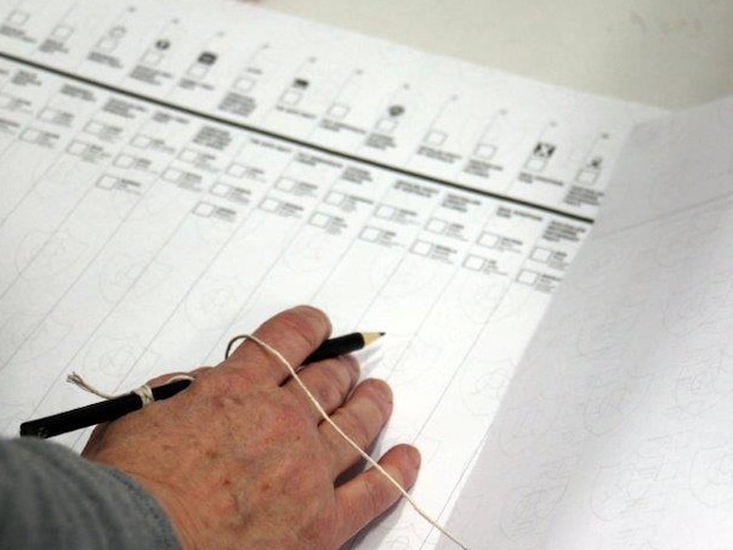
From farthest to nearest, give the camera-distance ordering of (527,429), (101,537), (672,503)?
(527,429), (672,503), (101,537)

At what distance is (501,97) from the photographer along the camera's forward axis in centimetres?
85

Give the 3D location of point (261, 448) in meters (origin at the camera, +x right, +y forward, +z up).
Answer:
(-0.06, 0.61, -0.09)

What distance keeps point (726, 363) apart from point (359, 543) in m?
0.22

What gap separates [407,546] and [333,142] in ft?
1.07

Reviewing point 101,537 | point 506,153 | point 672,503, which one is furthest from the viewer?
point 506,153

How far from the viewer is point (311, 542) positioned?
58 centimetres

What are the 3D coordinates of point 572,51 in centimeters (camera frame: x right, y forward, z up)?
(16, 88, 18)

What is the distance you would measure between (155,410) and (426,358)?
0.17 m

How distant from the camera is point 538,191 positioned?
2.56 feet

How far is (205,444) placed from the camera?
60cm

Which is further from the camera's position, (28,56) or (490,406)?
(28,56)

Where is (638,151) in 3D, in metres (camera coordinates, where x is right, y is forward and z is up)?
(0.19, 0.79, 0.09)

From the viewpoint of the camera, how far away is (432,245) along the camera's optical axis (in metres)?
0.76

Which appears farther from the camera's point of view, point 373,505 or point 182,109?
point 182,109

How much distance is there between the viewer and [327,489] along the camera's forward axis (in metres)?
0.60

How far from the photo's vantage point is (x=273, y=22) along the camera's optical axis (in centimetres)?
91

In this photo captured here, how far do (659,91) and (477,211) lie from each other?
187mm

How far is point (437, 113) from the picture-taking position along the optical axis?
0.83 meters

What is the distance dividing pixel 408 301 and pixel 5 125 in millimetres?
347

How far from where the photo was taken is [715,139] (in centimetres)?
75

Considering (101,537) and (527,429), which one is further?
(527,429)

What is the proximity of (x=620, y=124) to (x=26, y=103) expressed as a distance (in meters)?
0.45
